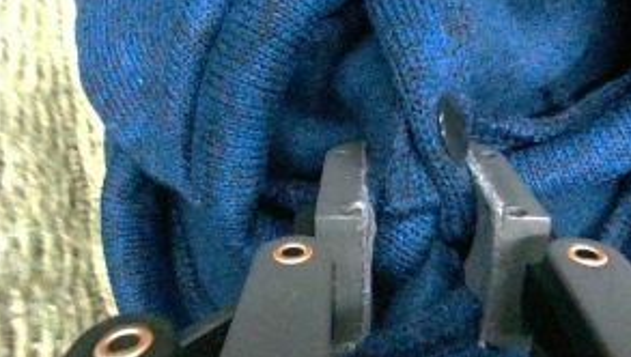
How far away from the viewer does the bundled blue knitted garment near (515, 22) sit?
about 90 mm

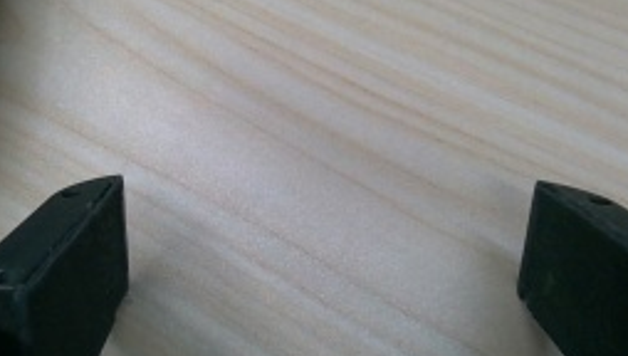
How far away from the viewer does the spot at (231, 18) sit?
about 139 mm

